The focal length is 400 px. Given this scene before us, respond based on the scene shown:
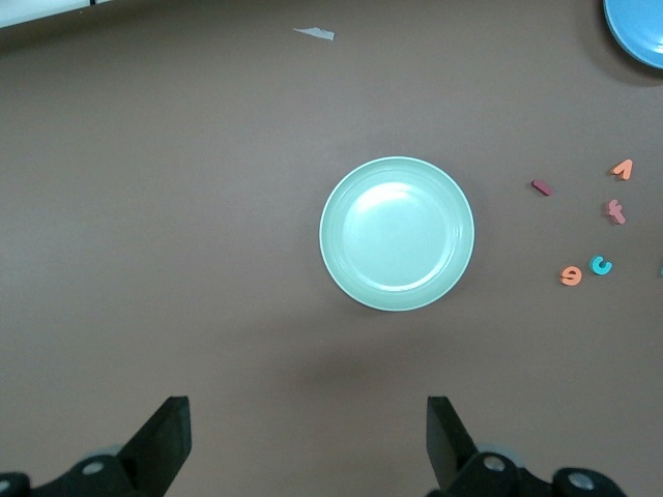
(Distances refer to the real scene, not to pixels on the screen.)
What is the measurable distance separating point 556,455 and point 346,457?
0.29 m

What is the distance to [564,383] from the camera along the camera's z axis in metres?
0.54

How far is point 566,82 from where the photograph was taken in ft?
1.69

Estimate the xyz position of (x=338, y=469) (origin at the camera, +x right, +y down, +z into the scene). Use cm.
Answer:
(0.5, 30.4, 56.1)

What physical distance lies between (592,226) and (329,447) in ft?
1.53

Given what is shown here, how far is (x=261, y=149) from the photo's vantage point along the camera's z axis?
534mm

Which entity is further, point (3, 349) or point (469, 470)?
point (3, 349)

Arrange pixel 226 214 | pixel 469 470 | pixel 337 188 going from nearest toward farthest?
pixel 469 470, pixel 337 188, pixel 226 214

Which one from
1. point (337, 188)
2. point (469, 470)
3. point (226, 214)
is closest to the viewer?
point (469, 470)

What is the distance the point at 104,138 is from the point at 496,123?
525mm

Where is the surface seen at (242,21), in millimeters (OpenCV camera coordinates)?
(-121, -305, 523)

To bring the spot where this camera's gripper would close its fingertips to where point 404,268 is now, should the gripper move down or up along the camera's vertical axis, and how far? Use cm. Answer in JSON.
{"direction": "up", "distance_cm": 4.2}

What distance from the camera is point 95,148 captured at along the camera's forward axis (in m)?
0.54

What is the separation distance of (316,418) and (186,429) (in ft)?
1.44

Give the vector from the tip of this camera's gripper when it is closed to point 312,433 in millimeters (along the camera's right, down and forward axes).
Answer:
(-21, 189, 394)

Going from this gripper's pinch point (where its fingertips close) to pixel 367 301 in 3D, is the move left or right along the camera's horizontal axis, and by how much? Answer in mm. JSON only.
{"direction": "right", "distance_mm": 53}

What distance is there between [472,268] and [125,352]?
49.3cm

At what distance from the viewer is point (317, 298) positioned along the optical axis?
0.55 meters

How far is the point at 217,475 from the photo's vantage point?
1.860 ft

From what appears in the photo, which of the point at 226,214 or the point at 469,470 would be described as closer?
the point at 469,470

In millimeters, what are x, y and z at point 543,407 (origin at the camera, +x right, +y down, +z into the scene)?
(286, 212, 545)

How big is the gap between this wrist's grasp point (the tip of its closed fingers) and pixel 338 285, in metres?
0.38

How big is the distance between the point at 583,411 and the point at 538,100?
1.388 feet

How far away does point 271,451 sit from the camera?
562 mm

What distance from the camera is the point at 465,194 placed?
53.0 cm

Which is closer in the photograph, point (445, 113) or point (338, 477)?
point (445, 113)

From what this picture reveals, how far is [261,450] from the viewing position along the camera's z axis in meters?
0.56
